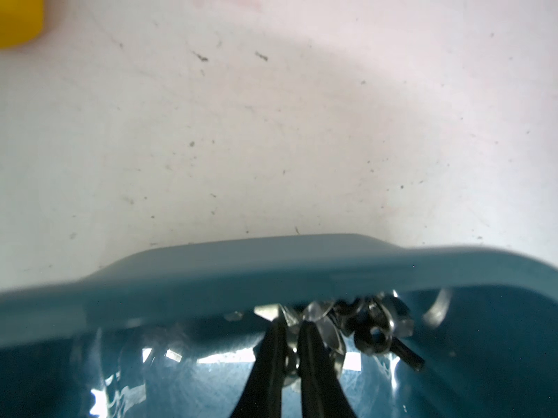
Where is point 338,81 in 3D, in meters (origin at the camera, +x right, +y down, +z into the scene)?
(0.025, -0.050, 0.095)

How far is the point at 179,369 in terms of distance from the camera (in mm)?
101

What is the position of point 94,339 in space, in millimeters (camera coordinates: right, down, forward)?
(-68, 45, 92)

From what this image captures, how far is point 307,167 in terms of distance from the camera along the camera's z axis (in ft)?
0.323

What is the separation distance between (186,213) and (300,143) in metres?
0.053

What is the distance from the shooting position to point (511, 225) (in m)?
0.115

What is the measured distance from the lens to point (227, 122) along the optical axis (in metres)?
0.092

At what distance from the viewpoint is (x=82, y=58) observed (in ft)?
0.272

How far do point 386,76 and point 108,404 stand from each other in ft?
0.559

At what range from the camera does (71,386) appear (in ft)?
0.298

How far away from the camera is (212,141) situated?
9.2 centimetres

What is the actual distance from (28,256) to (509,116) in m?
0.211

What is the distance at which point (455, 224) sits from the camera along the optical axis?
111mm

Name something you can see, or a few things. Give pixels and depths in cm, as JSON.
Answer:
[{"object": "wing nut", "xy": [289, 348], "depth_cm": 9.5}]

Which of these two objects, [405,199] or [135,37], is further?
[405,199]

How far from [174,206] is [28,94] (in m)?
0.056
